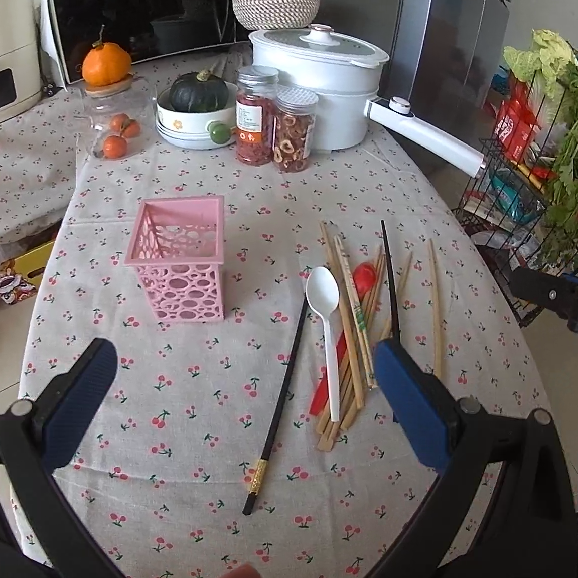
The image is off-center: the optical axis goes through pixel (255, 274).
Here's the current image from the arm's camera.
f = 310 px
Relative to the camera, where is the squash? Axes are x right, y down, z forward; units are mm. (-73, -229, 450)
